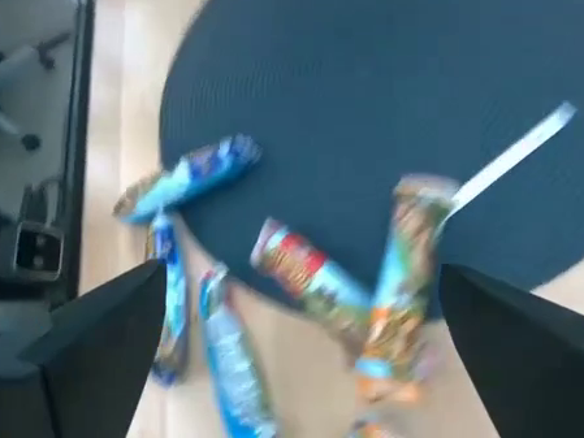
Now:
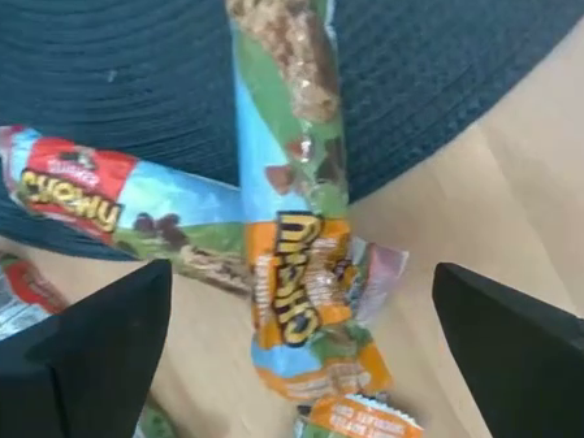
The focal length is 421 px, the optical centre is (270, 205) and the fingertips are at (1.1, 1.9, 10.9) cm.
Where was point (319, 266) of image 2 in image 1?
[401, 336]
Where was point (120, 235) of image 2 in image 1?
[303, 295]
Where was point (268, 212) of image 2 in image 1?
[387, 303]
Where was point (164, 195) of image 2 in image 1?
[335, 279]
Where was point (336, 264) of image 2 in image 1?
[408, 338]
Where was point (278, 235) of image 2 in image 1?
[389, 314]
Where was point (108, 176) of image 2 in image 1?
[313, 263]
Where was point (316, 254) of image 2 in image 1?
[402, 328]
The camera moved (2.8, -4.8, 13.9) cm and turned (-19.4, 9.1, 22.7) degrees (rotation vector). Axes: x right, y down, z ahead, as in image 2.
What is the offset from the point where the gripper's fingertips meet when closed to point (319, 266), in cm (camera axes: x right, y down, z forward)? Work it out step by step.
In image 1: (401, 336)
Lens distortion: small
Corrected for the turn = (401, 336) rotated by (19.4, -9.1, -22.7) degrees = (339, 147)
Shift in y = 147 - 266 = -119 px
Pixels from centre = 147 - 205 = -58 px
Depth = (focal length * move down - pixels from centre * move ahead) / shift = (421 * (-4.8) - (-58) * 13.9) / (-119) = (-2020.8 - (-806.2)) / (-119) = -1214.6 / (-119) = 10.2 cm
Right of the camera = (x - centre x) * depth / focal length = (319 - 270) * 10.2 / 421 = 1.2 cm
Down from the camera = (y - centre y) * depth / focal length = (266 - 205) * 10.2 / 421 = 1.5 cm
From the fingertips = (right, down, depth) - fingertips = (1.2, 1.5, 10.2) - (1.1, 1.9, 10.9) = (0.1, -0.4, -0.7) cm
Between the fingers? yes
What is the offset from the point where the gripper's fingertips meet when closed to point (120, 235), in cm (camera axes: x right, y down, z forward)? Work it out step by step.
In image 1: (303, 295)
Lens distortion: small
Corrected for the turn = (303, 295) rotated by (19.4, -9.1, -22.7) degrees = (241, 148)
Shift in x = 241 - 120 = 121 px
Pixels from centre = 241 - 270 = -29 px
Depth = (focal length * move right - pixels from centre * move ahead) / shift = (421 * 2.8 - (-29) * 13.9) / 121 = (1178.8 - (-403.1)) / 121 = 1581.9 / 121 = 13.1 cm
Right of the camera = (x - centre x) * depth / focal length = (120 - 270) * 13.1 / 421 = -4.7 cm
Down from the camera = (y - centre y) * depth / focal length = (235 - 205) * 13.1 / 421 = 0.9 cm
From the fingertips = (right, down, depth) - fingertips = (-4.7, 0.9, 13.1) - (1.1, 1.9, 10.9) = (-5.8, -1.0, 2.2) cm
Between the fingers? no
